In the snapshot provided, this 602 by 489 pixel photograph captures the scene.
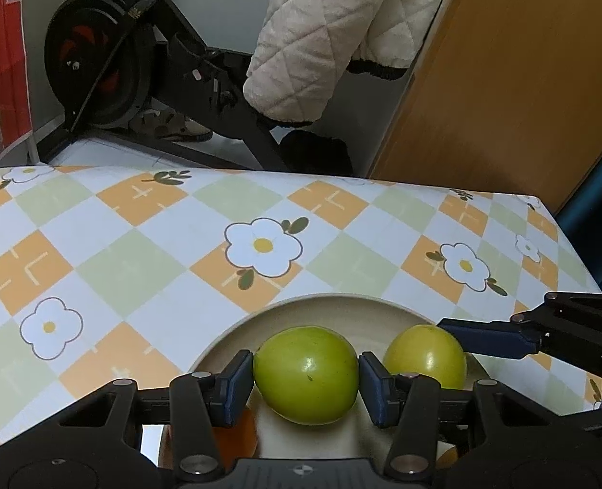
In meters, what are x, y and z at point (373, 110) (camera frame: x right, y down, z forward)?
(0.217, -0.412, 1.024)

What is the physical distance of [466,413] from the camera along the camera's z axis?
91 mm

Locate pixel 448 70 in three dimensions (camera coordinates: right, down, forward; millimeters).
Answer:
(196, -238, 413)

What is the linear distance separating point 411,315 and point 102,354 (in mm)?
186

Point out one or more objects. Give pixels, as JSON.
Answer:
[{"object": "orange fruit", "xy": [235, 436]}]

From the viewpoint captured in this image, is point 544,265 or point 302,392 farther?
point 544,265

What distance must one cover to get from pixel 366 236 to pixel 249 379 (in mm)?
183

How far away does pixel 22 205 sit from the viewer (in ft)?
0.738

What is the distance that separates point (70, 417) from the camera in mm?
69

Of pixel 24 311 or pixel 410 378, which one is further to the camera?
pixel 24 311

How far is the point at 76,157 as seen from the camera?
985 mm

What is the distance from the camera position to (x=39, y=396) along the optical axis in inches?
5.67

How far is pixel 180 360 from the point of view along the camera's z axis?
0.607 ft

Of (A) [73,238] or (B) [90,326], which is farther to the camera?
(A) [73,238]

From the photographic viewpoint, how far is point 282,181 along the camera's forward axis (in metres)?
0.318

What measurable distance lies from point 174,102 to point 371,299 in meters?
0.936

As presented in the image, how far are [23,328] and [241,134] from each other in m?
0.837

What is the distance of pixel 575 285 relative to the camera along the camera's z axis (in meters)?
0.335
